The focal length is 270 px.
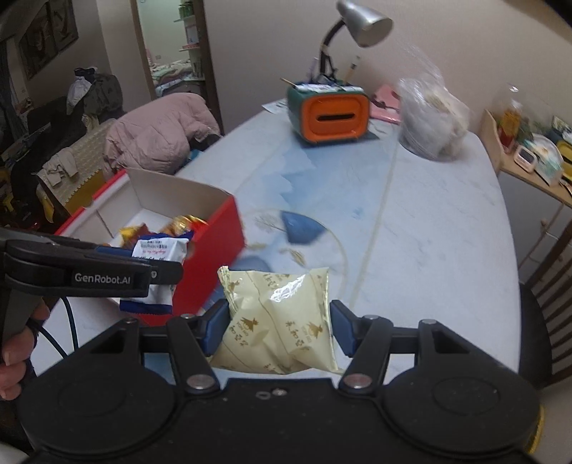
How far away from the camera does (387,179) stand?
0.55m

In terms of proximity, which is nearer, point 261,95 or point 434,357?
point 434,357

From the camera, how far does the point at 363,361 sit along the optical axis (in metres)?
0.07

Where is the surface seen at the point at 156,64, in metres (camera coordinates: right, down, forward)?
(-2.278, -3.272, 3.652)

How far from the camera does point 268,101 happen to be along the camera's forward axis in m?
1.14

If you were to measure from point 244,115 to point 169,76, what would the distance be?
8.245 feet

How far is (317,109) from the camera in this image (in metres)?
0.57

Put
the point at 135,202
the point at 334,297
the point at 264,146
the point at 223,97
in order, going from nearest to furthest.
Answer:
the point at 334,297, the point at 135,202, the point at 264,146, the point at 223,97

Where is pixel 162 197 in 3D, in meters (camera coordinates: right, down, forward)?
(-0.224, -0.087, 0.464)

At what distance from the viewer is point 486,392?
41 mm

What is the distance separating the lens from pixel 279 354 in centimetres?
11.9

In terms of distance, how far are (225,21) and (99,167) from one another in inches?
51.58

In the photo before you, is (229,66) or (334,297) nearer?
(334,297)

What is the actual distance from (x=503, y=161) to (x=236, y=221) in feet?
2.46

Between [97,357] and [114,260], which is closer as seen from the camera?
[97,357]

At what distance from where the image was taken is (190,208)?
44.5 centimetres

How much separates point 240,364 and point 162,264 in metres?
0.10

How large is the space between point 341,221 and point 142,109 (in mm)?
1047

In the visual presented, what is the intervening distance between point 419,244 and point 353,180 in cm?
20.8

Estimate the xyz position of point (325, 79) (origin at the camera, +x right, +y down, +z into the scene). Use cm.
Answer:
(11.7, -43.2, 59.9)

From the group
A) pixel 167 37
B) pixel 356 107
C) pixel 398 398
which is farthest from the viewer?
pixel 167 37

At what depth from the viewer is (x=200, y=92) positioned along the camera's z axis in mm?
2695

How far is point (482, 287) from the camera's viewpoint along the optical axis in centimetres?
35.1
